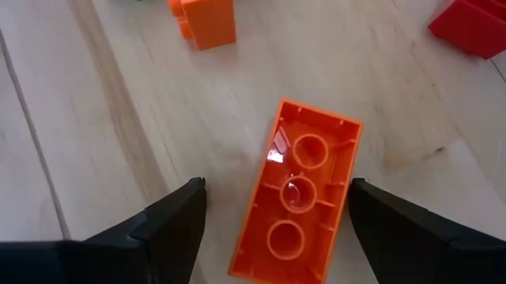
To center the red brick at (472,25) on the gripper's axis, what sideways and vertical motion is required? (Unit: m)

Lining up the fingers on the red brick at (472,25) means moving them 0.082 m to the right and 0.066 m up.

From fingertips to the orange brick at (296,193), what's the distance? (Unit: m)

Straight-line range from the fingertips to the orange brick at (296,193): 0.019 m.

How far forward, along the gripper's axis, is the red brick at (472,25) from the tips of the jaws? (Unit: m)

Along where the gripper points, the separation between its tips and the red brick at (472,25) is 0.023 m.

